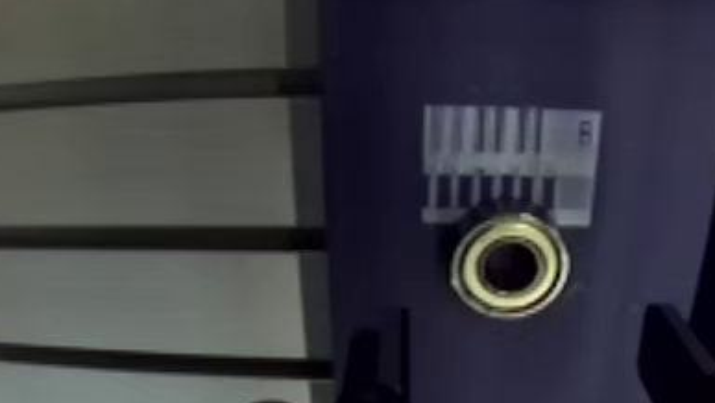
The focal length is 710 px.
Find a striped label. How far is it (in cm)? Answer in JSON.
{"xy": [512, 163], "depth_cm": 20.0}
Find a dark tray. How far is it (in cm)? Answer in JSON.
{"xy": [363, 87], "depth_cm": 19.0}
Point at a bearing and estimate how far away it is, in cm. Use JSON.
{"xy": [508, 268], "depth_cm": 20.9}
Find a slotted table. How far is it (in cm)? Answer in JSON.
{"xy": [50, 163], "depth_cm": 20.9}
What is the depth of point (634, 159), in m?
0.198
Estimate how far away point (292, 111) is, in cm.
20.1
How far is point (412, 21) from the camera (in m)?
0.182
